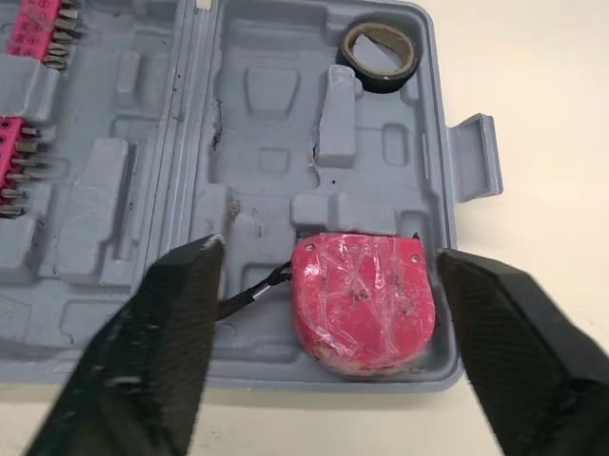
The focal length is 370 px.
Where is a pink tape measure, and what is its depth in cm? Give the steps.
Position in the image: (364, 302)
Edges: (324, 365), (332, 234)
Span in the image = sqrt((332 - 324)^2 + (365 - 234)^2) = 131 px
Physical span ≈ 5.2 cm
Depth = focal length * physical span / span in the image = 370 * 5.2 / 131 = 14.7 cm
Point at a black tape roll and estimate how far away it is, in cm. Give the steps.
Position in the image: (381, 56)
Edges: (348, 26), (404, 81)
Span in the image = sqrt((404 - 348)^2 + (81 - 26)^2) = 78 px
Physical span ≈ 4.4 cm
Depth = focal length * physical span / span in the image = 370 * 4.4 / 78 = 20.9 cm
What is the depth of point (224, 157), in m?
0.182
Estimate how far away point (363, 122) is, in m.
0.197
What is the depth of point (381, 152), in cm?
19.4
